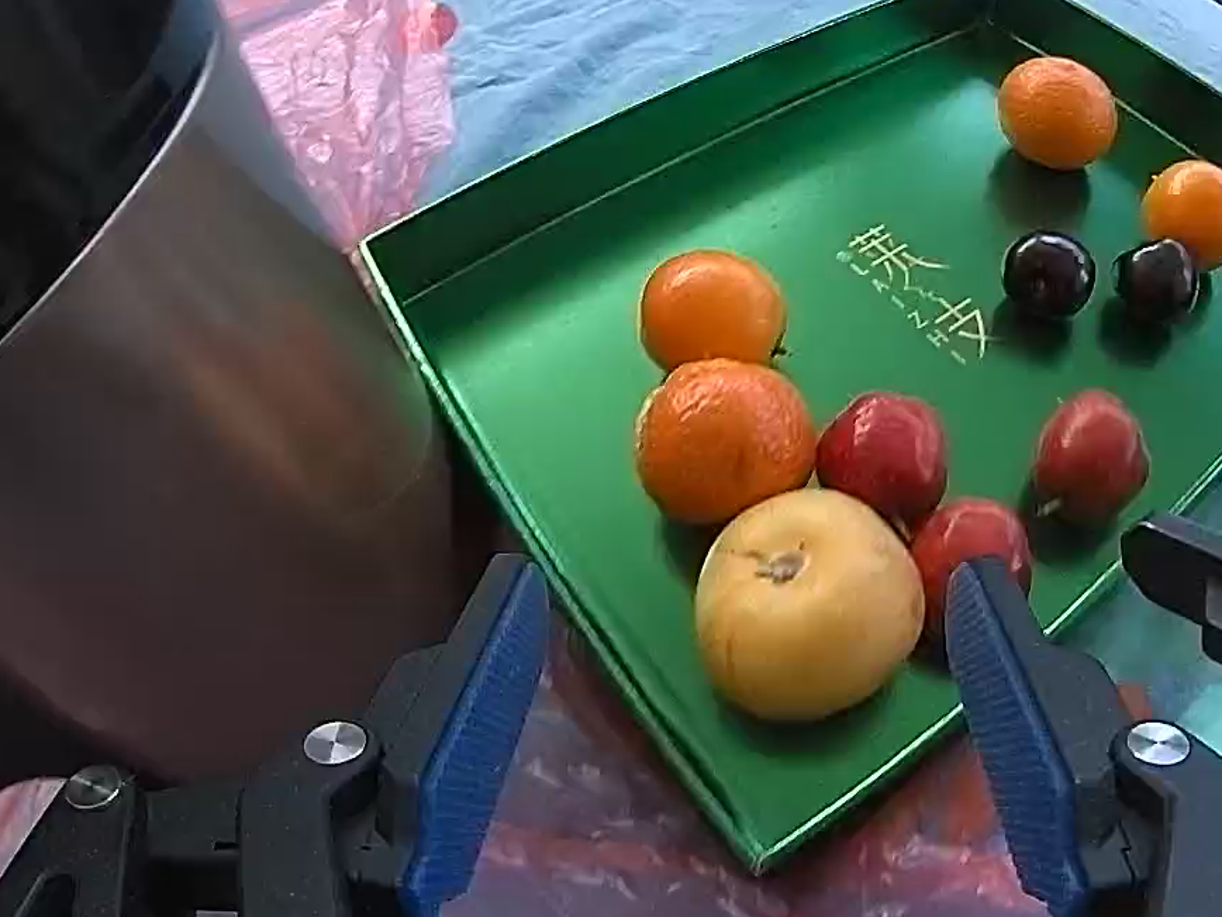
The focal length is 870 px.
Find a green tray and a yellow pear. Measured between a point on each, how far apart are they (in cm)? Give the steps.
Green tray: at (849, 162), depth ≈ 31.6 cm
Yellow pear: at (807, 606), depth ≈ 17.1 cm
Gap in the image plane ≈ 12.6 cm
Depth gap = 31.6 - 17.1 = 14.5 cm
Total distance = sqrt(gap in the image plane^2 + depth gap^2) = sqrt(12.6^2 + 14.5^2) = 19.2 cm
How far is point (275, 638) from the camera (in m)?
0.148
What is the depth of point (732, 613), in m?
0.174
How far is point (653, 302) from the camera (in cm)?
24.0
